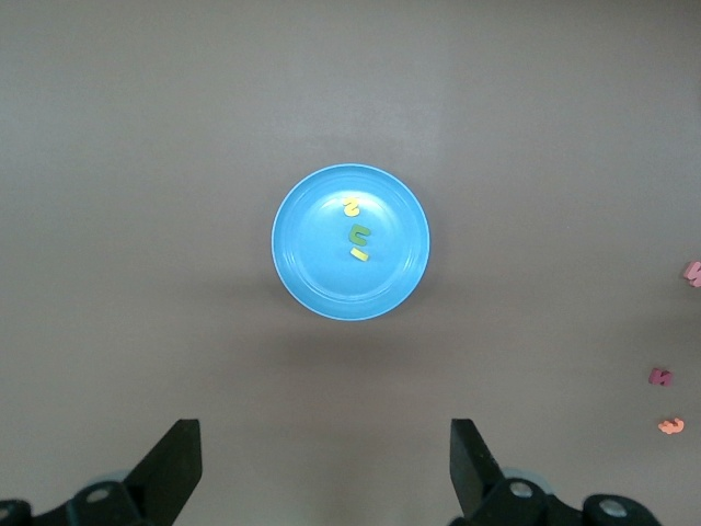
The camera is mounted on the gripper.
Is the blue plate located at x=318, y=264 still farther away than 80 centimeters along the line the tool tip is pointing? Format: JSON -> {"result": false}
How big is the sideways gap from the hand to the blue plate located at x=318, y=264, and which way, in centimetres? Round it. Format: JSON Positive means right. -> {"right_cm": -4}
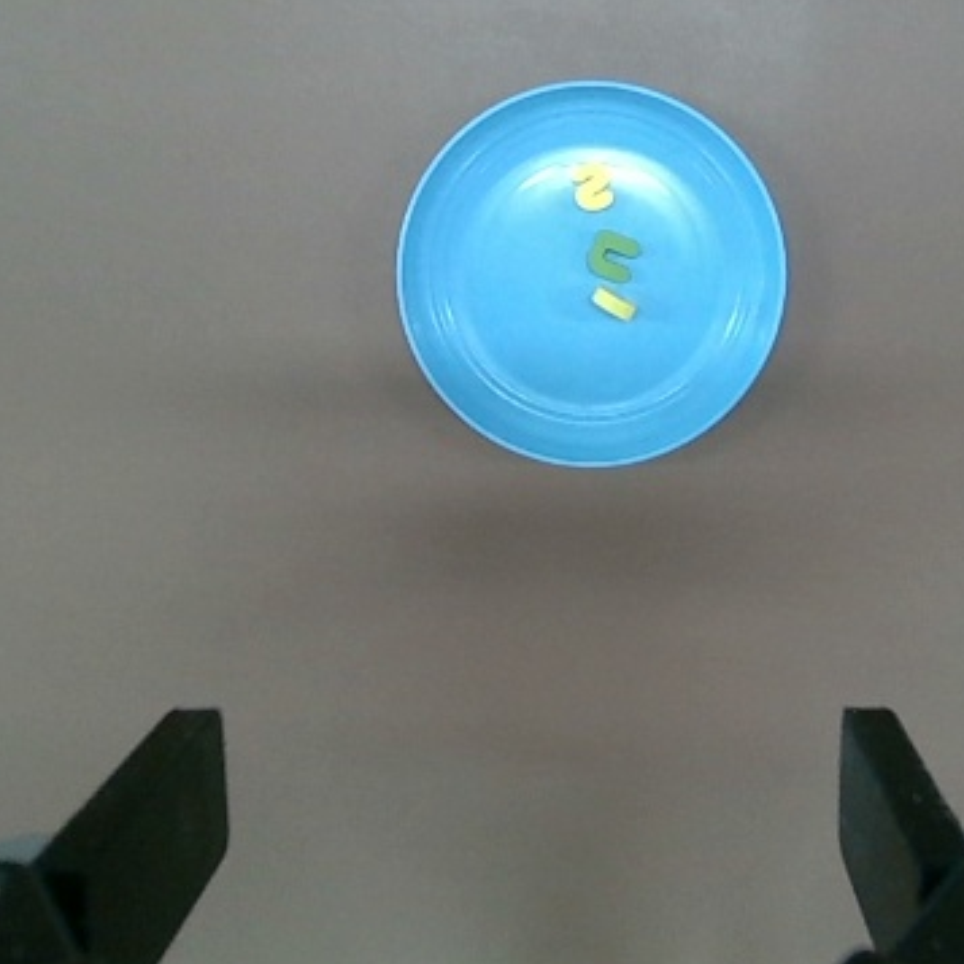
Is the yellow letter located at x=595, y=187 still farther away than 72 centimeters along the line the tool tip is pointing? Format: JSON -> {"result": false}
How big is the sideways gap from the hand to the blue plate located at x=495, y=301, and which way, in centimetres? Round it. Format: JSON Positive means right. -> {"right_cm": -5}
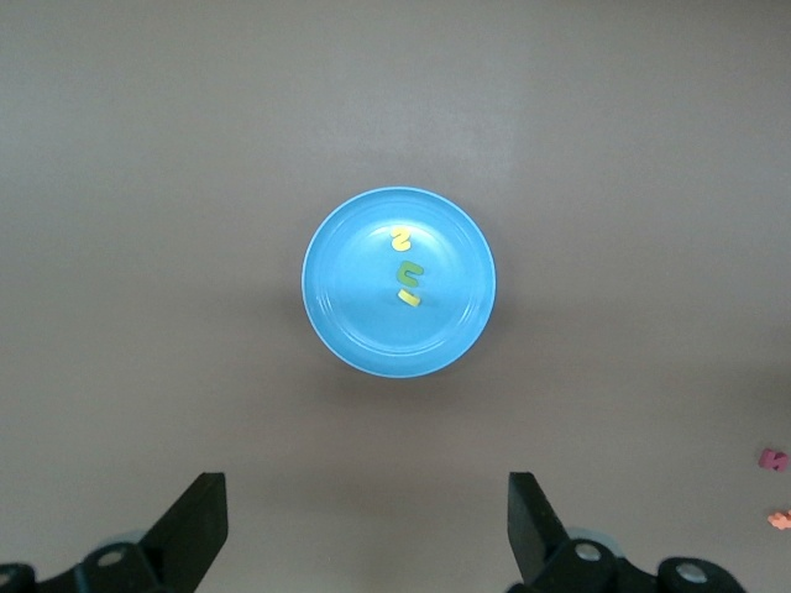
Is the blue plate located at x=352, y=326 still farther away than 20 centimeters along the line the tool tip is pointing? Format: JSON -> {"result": true}
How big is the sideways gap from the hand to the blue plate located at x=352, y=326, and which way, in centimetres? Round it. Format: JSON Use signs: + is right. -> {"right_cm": -4}
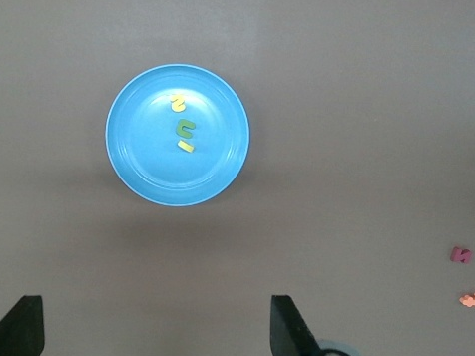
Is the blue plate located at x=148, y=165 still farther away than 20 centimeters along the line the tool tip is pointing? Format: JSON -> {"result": true}
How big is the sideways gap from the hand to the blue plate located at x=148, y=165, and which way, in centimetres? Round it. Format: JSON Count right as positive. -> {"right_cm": -4}
